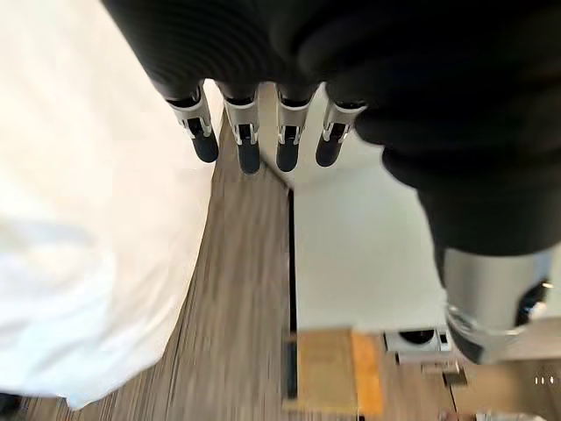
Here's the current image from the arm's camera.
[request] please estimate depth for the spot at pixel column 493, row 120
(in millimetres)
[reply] 66 mm
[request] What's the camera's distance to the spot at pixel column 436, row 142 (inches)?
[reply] 2.9 in
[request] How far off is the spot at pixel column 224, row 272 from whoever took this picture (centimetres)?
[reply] 106.4 cm
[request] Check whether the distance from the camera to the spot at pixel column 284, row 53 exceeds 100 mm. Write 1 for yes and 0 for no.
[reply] 0
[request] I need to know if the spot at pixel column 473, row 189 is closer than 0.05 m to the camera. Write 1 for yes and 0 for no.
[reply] 0
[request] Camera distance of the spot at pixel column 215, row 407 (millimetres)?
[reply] 934 mm
